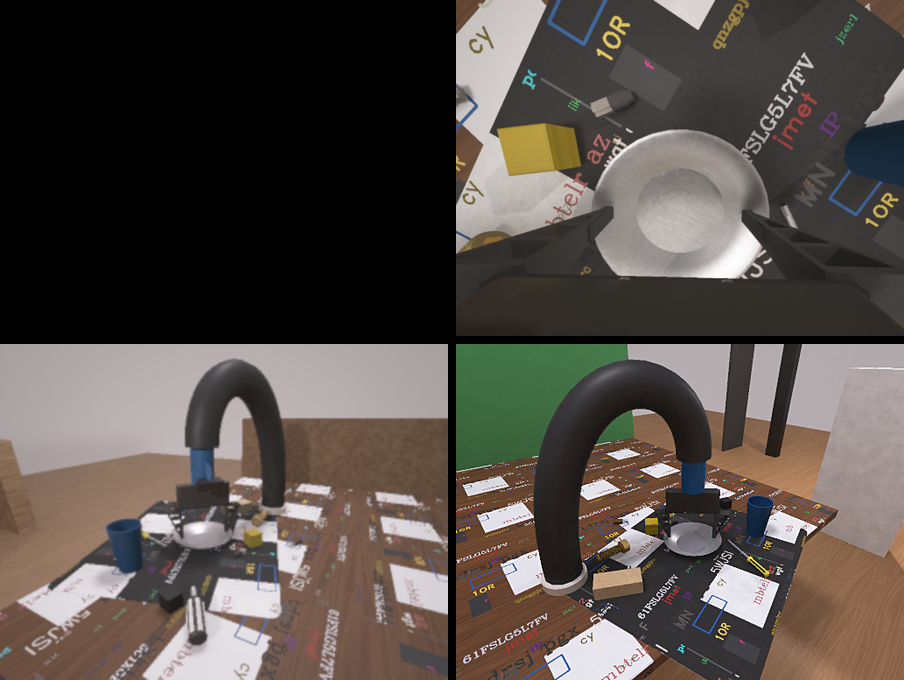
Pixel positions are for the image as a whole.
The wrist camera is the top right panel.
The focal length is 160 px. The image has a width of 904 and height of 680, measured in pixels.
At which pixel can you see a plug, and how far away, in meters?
[613,103], 0.127 meters

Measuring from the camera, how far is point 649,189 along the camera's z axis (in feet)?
0.475

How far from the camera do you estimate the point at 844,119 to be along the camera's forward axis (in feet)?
0.468

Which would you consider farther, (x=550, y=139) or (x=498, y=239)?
(x=498, y=239)

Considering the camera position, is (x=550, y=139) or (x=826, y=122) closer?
(x=550, y=139)

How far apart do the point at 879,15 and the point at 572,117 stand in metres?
0.273

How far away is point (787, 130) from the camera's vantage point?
143mm

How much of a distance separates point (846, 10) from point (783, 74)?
0.069 metres

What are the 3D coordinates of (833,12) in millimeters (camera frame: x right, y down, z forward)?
(126, -128, 132)

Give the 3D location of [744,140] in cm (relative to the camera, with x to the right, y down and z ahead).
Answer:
(5.8, -2.5, 14.4)

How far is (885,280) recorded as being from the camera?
0.059 m

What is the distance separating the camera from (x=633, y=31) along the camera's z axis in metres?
0.132

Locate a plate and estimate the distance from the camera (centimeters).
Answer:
(679,207), 14.7 centimeters

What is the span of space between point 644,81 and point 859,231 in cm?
24.7

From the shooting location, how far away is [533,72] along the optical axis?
0.136m

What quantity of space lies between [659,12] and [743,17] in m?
0.069

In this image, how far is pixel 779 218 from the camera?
6.05 inches

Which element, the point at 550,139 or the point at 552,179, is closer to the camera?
the point at 550,139

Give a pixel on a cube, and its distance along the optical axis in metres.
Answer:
(538, 148), 0.111 metres

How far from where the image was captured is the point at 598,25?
0.432 ft
